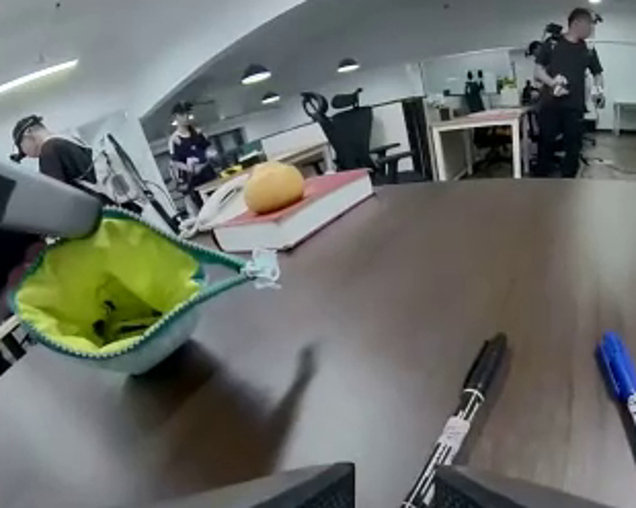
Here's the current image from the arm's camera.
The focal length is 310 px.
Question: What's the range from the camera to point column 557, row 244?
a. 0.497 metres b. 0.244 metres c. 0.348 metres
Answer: b

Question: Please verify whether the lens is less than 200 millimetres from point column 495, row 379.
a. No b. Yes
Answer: b

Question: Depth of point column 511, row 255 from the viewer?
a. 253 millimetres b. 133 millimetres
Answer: a

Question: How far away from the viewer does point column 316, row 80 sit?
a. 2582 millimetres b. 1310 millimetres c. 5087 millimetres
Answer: c

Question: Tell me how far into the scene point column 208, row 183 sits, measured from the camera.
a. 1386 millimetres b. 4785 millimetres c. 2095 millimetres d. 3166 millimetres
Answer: d

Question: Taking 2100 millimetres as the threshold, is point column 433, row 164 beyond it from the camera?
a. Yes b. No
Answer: a

